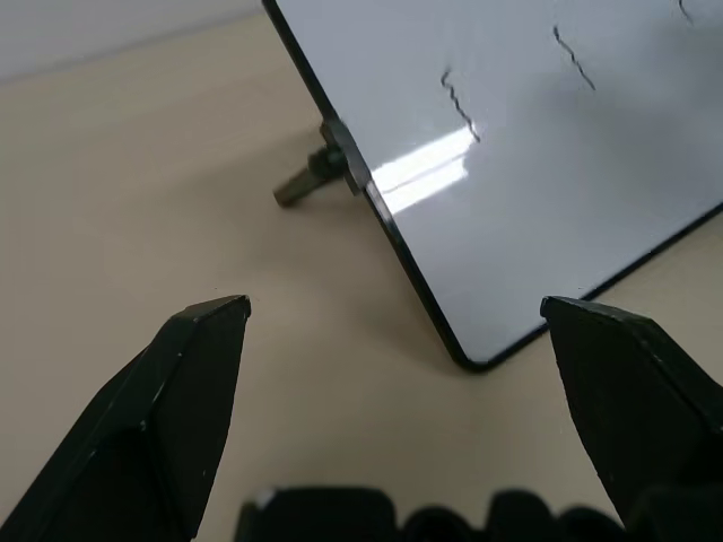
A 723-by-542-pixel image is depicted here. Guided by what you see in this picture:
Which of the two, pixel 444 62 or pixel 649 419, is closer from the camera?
pixel 649 419

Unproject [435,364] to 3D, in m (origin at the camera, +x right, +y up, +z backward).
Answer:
(0.036, -0.044, -0.216)

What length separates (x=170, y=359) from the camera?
6.6 centimetres

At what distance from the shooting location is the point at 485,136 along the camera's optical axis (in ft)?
0.715

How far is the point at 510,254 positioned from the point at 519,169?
0.044 m

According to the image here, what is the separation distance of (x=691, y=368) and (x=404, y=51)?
0.192 m

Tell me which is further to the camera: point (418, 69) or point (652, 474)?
point (418, 69)

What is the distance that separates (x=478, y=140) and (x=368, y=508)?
0.197 m

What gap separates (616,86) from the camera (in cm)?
24.2

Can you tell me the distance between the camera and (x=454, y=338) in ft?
0.649

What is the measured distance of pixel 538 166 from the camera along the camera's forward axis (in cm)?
22.3

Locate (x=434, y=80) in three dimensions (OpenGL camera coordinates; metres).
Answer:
(0.035, 0.094, -0.214)

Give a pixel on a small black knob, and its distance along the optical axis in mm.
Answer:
(303,188), 248 mm

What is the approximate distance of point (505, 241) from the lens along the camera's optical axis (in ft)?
0.700

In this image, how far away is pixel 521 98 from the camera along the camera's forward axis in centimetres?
22.6

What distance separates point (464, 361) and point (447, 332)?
16 millimetres

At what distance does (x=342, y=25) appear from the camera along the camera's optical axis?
205 millimetres
